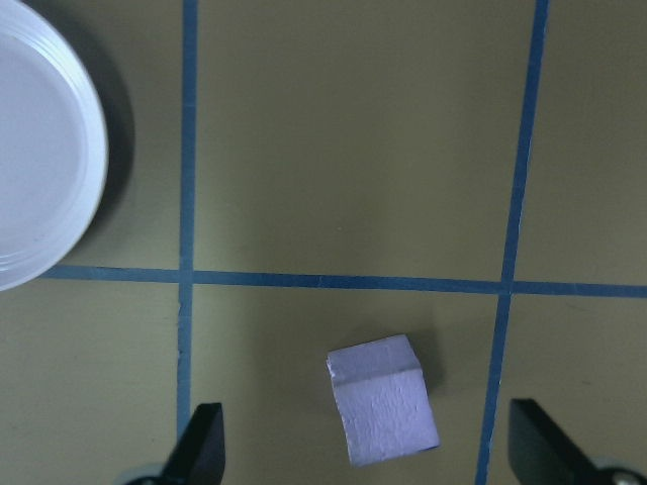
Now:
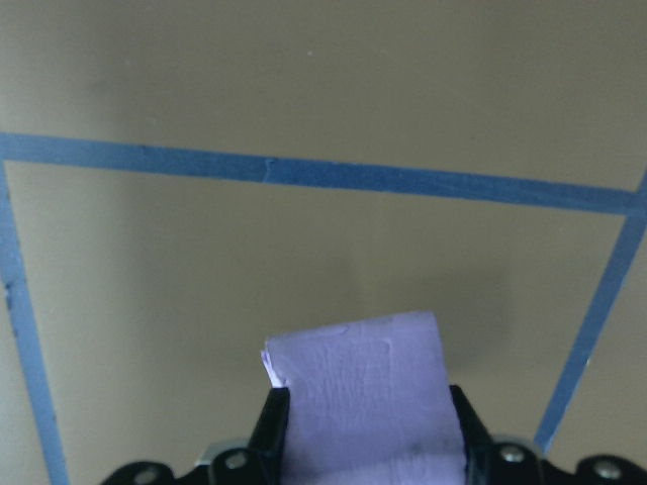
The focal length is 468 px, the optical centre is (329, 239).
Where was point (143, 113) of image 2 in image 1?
[262, 258]
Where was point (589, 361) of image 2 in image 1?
[501, 381]
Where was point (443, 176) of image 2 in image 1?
[405, 280]
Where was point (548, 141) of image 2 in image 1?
[452, 260]
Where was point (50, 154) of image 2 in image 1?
[216, 279]
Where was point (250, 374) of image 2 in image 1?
[309, 400]
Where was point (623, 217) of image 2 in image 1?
[497, 295]
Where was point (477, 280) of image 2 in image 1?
[430, 334]
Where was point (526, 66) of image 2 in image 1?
[435, 228]
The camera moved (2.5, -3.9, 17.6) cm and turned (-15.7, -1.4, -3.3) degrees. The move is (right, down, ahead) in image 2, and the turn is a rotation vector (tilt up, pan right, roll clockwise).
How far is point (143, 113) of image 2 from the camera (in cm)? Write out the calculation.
In image 1: (262, 258)
Lens distortion: small
With the camera's turn undone = (262, 258) rotated by (15.7, 1.4, 3.3) degrees = (275, 124)
Shift in x = 275 − 143 = 132 px
Pixels from centre = 275 − 329 = -54 px
Depth = (focal length × move right − pixels from centre × move ahead) ÷ shift = (468 × 2.5 − (-54) × 17.6) ÷ 132 = (1170 − (-950.4)) ÷ 132 = 2120.4 ÷ 132 = 16.1 cm
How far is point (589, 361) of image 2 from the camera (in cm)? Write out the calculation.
In image 1: (501, 381)
Lens distortion: small
With the camera's turn undone = (501, 381) rotated by (15.7, 1.4, 3.3) degrees = (501, 259)
Shift in y = 259 − 361 = -102 px
Pixels from centre = 259 − 239 = 20 px
Depth = (focal length × move down − pixels from centre × move ahead) ÷ shift = (468 × (-3.9) − 20 × 17.6) ÷ (-102) = (-1825.2 − 352) ÷ (-102) = -2177.2 ÷ (-102) = 21.3 cm
